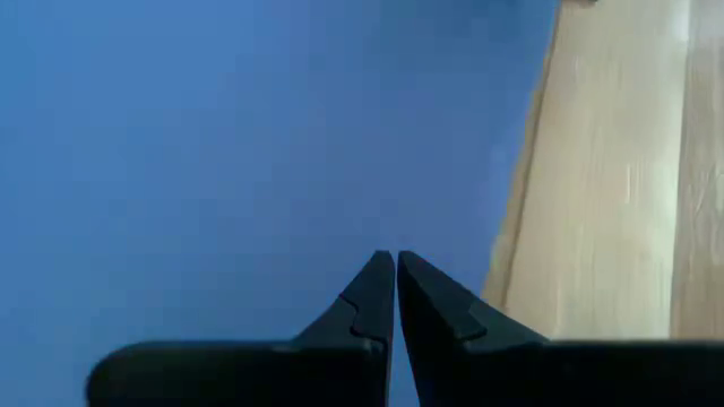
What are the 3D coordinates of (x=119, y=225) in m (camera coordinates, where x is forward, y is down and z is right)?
(0.123, 0.006, -0.083)

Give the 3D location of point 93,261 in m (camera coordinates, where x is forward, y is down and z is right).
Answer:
(0.121, 0.018, -0.091)

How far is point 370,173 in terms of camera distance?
13.9 cm

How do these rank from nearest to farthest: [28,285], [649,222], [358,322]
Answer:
[358,322], [28,285], [649,222]

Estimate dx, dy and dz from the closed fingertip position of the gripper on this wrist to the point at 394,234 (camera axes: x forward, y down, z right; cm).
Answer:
(2.7, -0.9, 0.1)

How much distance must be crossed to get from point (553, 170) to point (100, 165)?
17.6 cm

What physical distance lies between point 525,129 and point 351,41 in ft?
0.276

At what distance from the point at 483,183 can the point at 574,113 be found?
0.192 feet

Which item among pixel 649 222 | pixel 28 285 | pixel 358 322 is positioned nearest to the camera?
pixel 358 322

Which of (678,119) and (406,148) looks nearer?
(406,148)

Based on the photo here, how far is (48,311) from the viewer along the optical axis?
0.118 meters

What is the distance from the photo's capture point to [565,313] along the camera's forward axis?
0.468ft

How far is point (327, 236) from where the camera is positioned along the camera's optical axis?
131mm

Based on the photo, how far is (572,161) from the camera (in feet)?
0.522

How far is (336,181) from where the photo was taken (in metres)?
0.136

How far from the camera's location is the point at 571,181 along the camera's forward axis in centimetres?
15.7

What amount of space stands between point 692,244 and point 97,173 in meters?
0.238

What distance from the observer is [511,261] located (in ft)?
0.476

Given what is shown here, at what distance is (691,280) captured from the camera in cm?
15.3

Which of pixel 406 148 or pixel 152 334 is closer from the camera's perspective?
pixel 152 334

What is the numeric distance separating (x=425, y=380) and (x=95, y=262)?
0.113 metres

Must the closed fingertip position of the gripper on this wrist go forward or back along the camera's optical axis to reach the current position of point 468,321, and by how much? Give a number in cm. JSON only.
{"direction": "back", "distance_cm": 4.5}

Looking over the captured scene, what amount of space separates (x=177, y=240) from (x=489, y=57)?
0.150 meters

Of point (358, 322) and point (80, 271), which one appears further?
point (80, 271)

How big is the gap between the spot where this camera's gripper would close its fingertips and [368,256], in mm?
25

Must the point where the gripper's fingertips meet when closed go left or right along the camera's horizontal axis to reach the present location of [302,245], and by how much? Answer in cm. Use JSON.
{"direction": "left", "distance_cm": 3.2}

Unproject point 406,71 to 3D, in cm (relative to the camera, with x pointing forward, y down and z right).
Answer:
(15.5, -5.7, 1.8)
